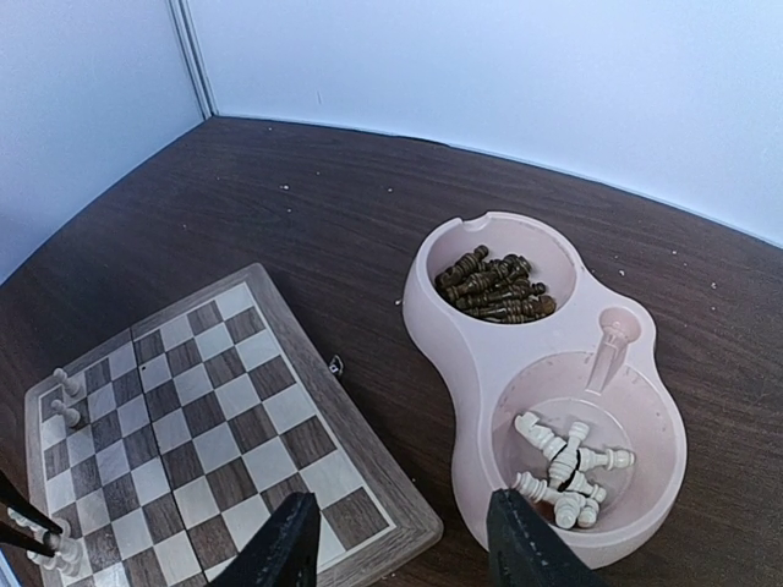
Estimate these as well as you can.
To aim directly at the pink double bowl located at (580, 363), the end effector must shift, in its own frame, down.
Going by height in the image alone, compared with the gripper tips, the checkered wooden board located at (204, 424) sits higher.
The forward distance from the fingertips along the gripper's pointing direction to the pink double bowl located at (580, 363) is 6.2 inches.
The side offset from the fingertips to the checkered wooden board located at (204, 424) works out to 5.5 inches to the left.
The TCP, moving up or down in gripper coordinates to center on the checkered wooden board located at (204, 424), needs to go 4.3 inches down.
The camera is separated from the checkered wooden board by 10.5 inches.
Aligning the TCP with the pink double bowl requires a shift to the right.
